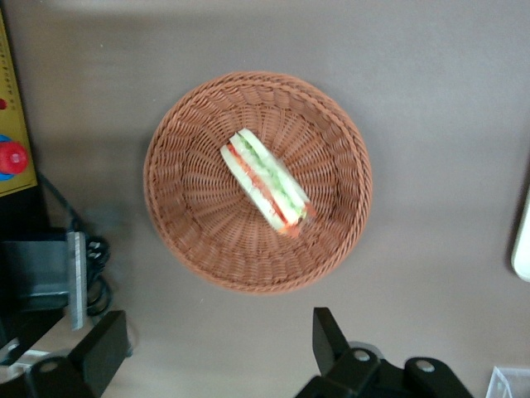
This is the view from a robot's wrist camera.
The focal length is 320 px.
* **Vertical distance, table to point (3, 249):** 9.1 centimetres
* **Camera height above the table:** 44.8 centimetres
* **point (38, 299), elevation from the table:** 7.2 centimetres
